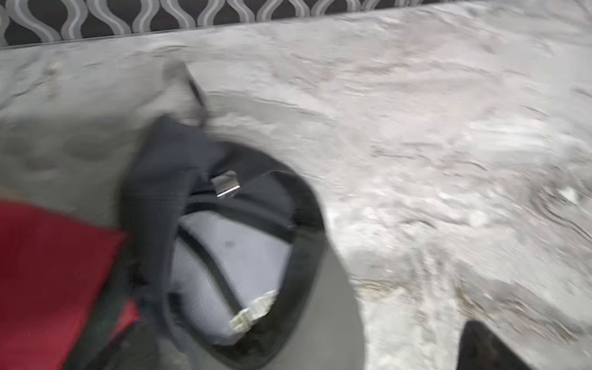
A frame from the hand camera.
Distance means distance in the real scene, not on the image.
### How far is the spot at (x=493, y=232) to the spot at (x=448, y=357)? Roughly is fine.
13cm.

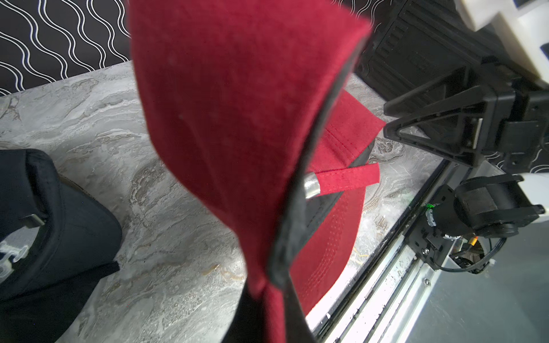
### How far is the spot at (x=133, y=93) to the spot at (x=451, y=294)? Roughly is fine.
77cm.

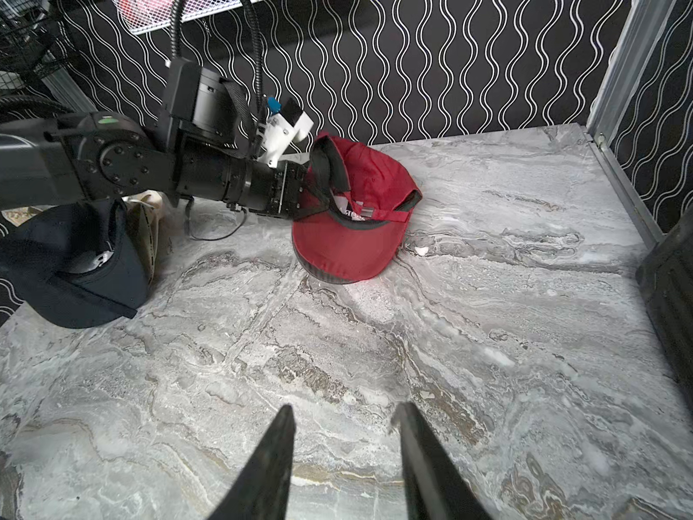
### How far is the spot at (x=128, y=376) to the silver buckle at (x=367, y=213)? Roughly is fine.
44cm.

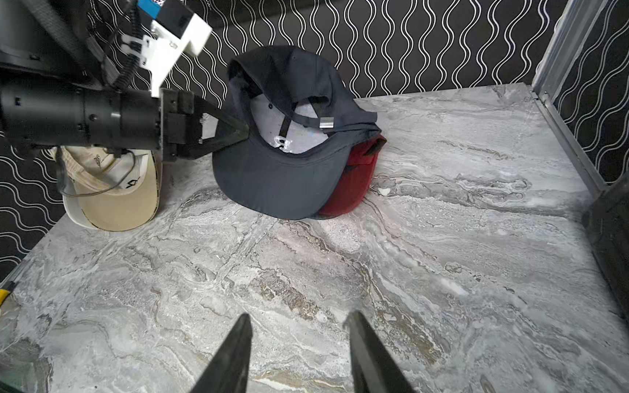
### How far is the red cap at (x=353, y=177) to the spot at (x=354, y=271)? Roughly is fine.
16cm.

